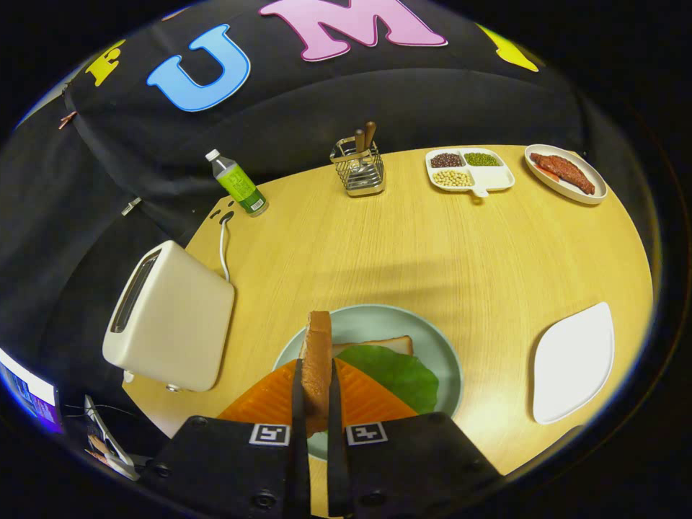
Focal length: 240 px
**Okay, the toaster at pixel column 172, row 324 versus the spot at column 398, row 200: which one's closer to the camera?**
The toaster at pixel column 172, row 324

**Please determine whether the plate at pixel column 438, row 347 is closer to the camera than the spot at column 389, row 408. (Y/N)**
N

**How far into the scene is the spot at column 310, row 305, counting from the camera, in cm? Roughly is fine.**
Approximately 31 cm

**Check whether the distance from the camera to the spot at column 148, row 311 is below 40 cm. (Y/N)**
Y

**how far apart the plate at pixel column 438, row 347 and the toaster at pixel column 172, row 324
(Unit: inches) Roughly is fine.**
Approximately 12 in

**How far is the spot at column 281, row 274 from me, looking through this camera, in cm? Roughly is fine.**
Approximately 37 cm

